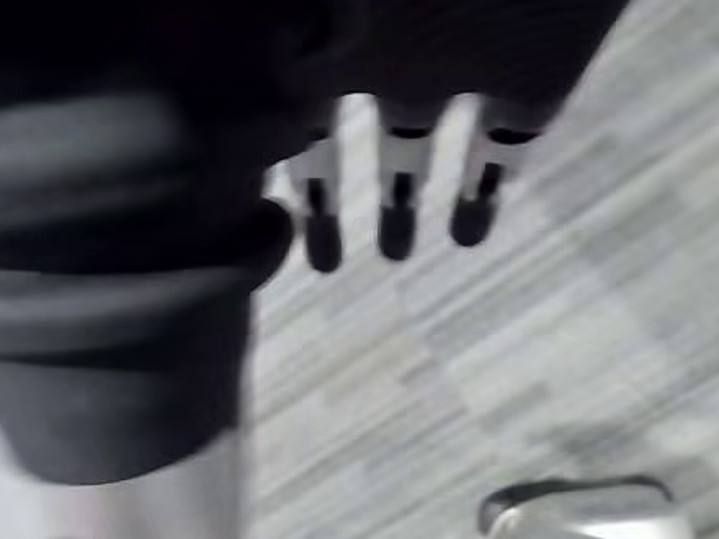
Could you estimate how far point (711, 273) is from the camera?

45.8 centimeters

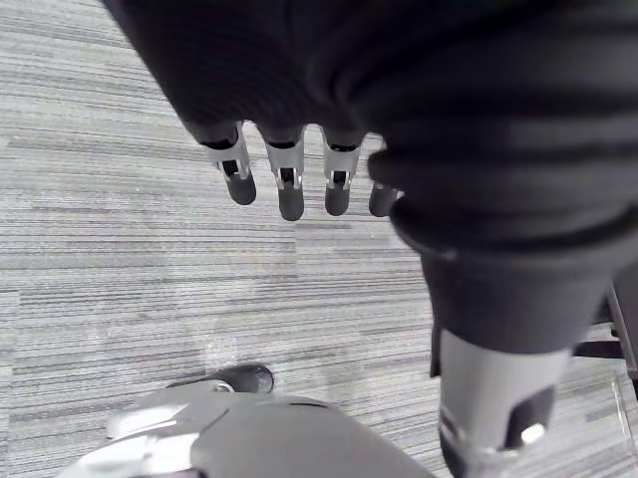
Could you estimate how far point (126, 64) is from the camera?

53.4 centimeters

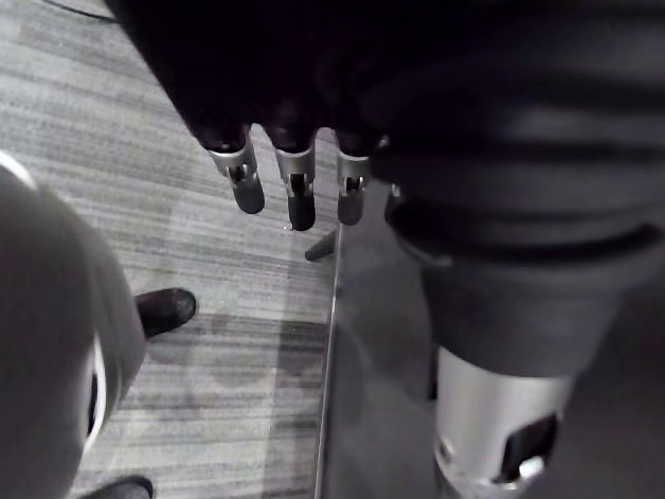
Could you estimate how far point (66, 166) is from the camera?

50.0 centimeters

